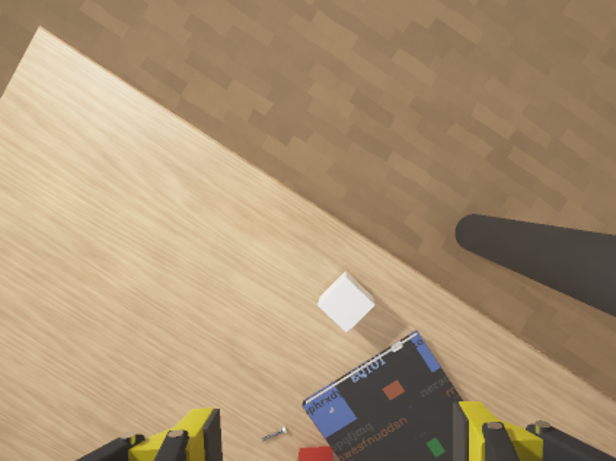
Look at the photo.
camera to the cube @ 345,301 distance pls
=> 41.2 centimeters
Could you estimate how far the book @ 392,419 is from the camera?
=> 44.3 centimeters
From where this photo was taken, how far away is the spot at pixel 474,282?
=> 106.6 centimeters
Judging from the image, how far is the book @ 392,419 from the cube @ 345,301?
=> 14.0 centimeters
